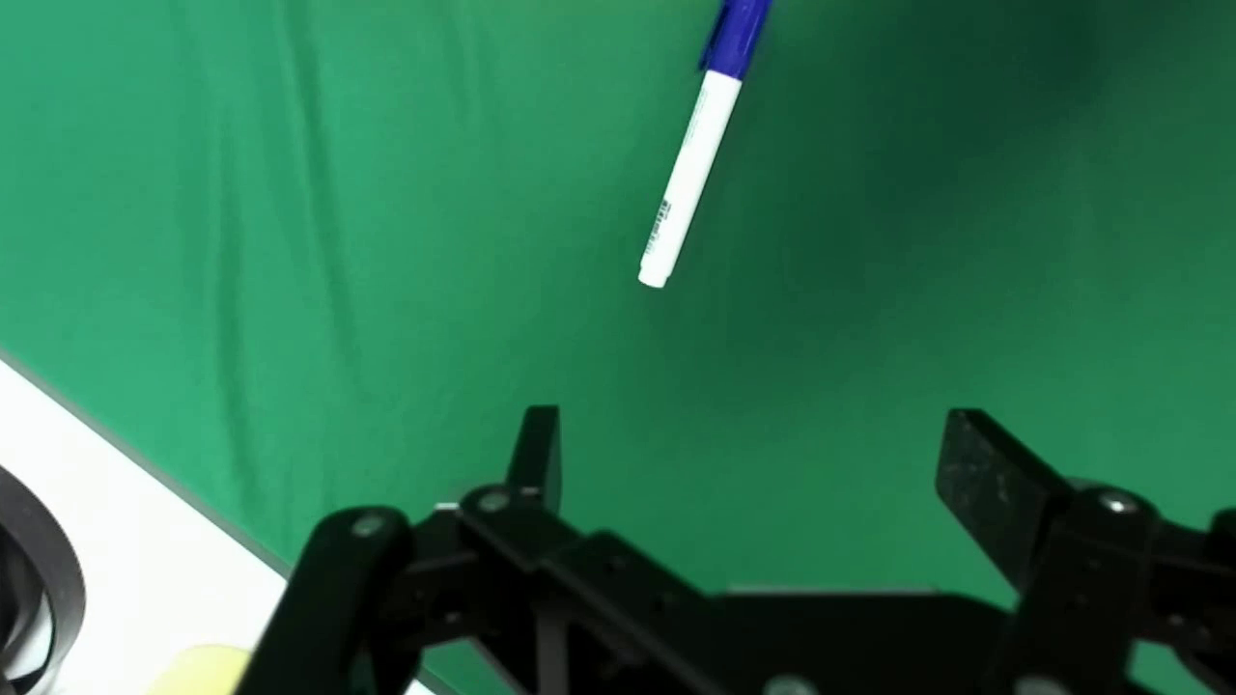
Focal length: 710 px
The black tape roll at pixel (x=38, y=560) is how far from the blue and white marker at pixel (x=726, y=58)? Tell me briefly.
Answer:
~17.4 inches
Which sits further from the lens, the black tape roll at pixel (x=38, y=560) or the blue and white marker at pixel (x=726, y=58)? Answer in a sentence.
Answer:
It's the black tape roll.
